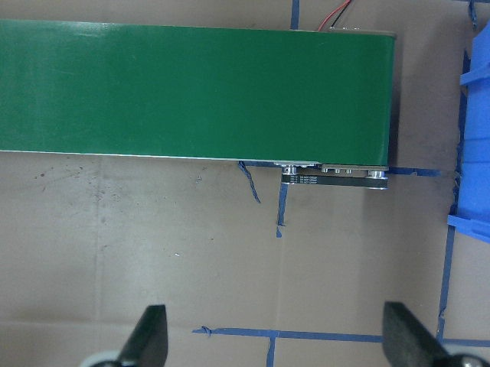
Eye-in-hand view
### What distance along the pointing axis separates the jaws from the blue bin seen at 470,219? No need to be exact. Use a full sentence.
Projected onto the approach axis, the distance from the fingertips to the blue bin seen at 470,219 comes to 283 millimetres.

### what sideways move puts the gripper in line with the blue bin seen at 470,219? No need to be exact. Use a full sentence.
I need to move sideways to line up with the blue bin seen at 470,219, and the move is 267 millimetres to the right.

